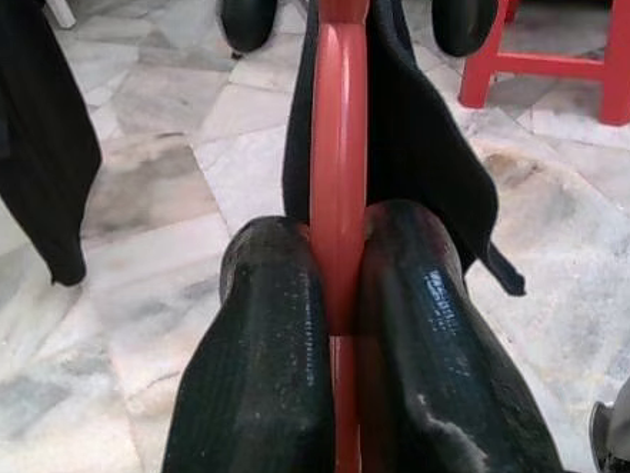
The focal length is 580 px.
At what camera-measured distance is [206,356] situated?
66mm

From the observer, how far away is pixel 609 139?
1.11 meters

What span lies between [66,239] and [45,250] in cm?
4.0

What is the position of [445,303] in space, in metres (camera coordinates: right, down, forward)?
(0.016, 0.008, 0.070)

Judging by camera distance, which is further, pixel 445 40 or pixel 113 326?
pixel 113 326

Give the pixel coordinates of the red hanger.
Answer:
(336, 152)

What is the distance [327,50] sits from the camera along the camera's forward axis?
89 mm

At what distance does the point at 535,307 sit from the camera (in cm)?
91.9

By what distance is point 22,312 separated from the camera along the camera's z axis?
3.447 feet

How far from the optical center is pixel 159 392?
91.2 cm

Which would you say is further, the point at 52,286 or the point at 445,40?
the point at 52,286

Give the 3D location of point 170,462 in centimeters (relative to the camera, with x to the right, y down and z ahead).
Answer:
(-1.6, 2.5, 6.3)

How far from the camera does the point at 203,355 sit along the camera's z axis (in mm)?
67

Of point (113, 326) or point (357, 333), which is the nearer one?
point (357, 333)

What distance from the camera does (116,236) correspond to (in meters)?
1.13

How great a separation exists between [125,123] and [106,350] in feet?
2.02

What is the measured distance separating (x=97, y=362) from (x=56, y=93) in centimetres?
45.5

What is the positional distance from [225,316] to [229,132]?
4.104ft
